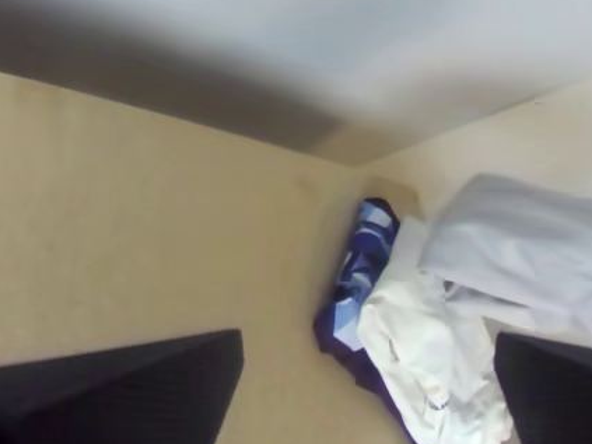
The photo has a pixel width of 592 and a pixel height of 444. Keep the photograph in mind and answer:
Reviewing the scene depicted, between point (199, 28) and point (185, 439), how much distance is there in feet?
1.857

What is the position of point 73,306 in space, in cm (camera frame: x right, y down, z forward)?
(-14.6, 5.4, 28.9)

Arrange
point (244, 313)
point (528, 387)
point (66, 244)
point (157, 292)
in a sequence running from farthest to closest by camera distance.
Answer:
point (244, 313), point (157, 292), point (66, 244), point (528, 387)

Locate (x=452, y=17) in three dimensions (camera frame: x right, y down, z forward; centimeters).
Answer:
(21.6, -29.3, 61.8)

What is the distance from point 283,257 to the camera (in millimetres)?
469

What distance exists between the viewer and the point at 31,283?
269 millimetres

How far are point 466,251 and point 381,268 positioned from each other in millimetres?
120

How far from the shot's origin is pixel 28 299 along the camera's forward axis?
265 millimetres

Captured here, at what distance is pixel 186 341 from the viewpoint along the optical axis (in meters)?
0.094

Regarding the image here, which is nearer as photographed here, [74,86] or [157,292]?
[157,292]

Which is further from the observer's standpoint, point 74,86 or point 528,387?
point 74,86

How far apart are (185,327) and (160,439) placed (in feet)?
0.942

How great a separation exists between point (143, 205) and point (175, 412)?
11.64 inches

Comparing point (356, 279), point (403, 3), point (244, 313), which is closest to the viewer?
point (244, 313)

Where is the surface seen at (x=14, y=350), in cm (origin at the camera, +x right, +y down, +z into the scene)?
(-17.1, 7.5, 24.7)

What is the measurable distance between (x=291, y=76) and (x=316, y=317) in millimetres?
402

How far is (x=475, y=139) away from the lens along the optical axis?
1.143m

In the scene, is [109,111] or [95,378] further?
[109,111]

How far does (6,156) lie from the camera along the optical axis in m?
0.276

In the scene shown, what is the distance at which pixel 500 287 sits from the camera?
0.397m

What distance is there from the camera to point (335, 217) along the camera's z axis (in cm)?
55.9

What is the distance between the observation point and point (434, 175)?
123.6cm

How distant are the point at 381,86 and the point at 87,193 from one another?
0.601 m
